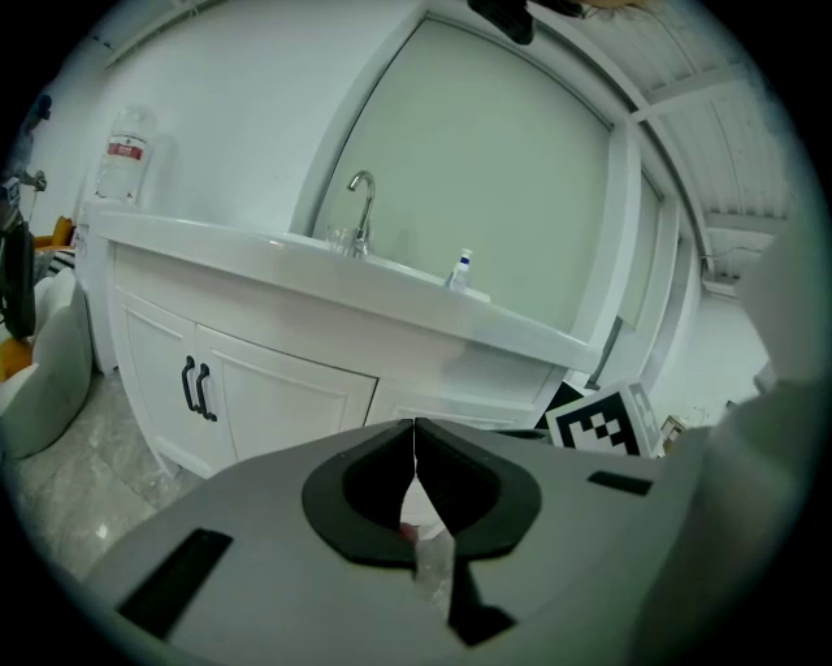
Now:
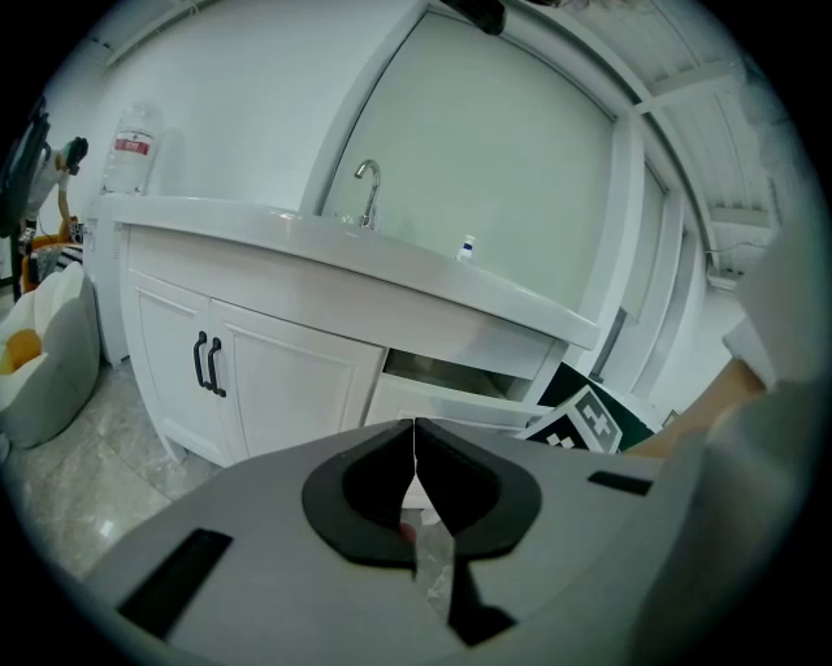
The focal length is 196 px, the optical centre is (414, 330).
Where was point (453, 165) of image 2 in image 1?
[448, 176]
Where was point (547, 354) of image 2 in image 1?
[547, 379]
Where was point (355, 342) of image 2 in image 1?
[346, 373]
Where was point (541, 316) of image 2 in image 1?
[539, 345]
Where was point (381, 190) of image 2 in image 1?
[376, 202]
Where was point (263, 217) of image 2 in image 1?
[245, 247]
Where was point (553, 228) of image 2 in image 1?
[549, 238]
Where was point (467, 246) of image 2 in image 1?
[464, 260]
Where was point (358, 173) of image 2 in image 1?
[351, 186]
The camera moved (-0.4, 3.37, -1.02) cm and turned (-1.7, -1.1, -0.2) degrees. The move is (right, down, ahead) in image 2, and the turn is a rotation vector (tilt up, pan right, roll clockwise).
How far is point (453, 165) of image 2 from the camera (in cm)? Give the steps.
Same point in image 1: (448, 176)
Lens distortion: too large to triangulate
Estimated depth ≈ 70.2 cm
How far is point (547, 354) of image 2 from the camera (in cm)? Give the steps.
Same point in image 1: (547, 379)
Lens distortion: too large to triangulate
Estimated depth ≈ 31.6 cm
